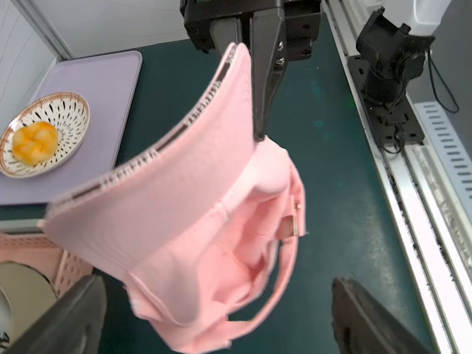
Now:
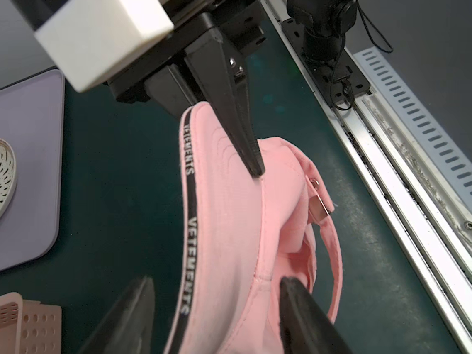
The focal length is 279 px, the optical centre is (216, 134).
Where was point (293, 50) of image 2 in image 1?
[354, 86]
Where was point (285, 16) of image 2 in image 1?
[354, 52]
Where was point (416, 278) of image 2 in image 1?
[427, 331]
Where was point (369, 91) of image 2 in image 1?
[421, 142]
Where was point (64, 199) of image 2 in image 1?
[119, 160]
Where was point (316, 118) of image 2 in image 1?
[361, 154]
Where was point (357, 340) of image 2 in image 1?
out of view
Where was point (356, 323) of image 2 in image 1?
hidden
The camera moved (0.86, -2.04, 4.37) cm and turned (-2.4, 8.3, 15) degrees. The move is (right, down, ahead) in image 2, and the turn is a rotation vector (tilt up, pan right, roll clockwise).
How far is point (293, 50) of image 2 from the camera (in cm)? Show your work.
Match in image 1: (354, 86)
Lens distortion: small, but non-square pixels can throw off triangulation
Depth ≈ 51.3 cm
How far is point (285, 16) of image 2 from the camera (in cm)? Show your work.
Match in image 1: (354, 52)
Lens distortion: small, but non-square pixels can throw off triangulation
Depth ≈ 55.6 cm
